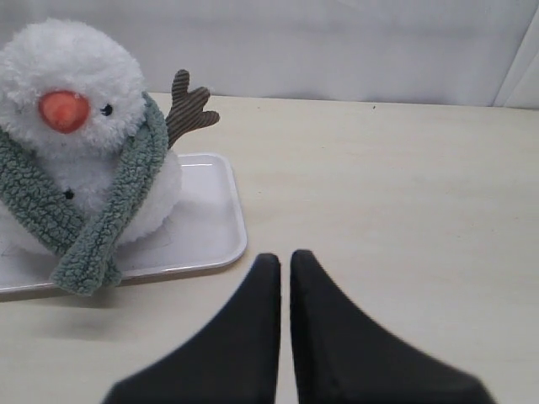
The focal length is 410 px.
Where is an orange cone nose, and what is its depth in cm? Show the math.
Location: (64, 109)
Edges: (55, 129), (70, 92)
Span in the image = sqrt((70 - 55)^2 + (129 - 92)^2) = 40 px
Actual span: about 2.7 cm
Depth = focal length * actual span / span in the image = 410 * 2.7 / 40 = 27.7 cm
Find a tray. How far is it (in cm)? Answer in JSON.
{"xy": [203, 236], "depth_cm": 40.7}
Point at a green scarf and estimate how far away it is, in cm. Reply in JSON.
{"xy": [82, 243], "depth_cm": 29.0}
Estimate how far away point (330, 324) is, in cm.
7.6
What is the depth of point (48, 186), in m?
0.30
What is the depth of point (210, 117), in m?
0.38
